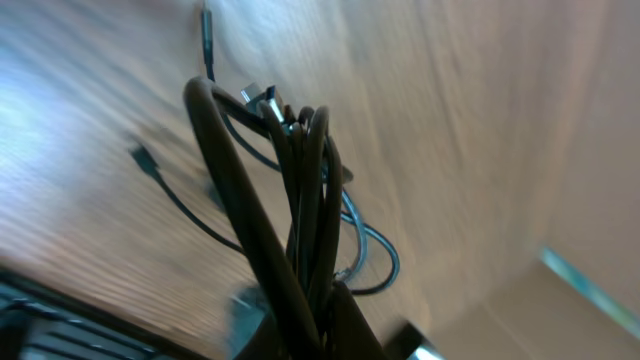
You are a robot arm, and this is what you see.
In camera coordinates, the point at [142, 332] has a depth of 39.7 cm.
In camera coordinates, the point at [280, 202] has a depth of 36.8 cm.
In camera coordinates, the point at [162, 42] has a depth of 24.0 cm.
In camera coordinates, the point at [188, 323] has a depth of 43.3 cm.
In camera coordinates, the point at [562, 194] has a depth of 70.8 cm.
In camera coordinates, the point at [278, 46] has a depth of 27.7 cm.
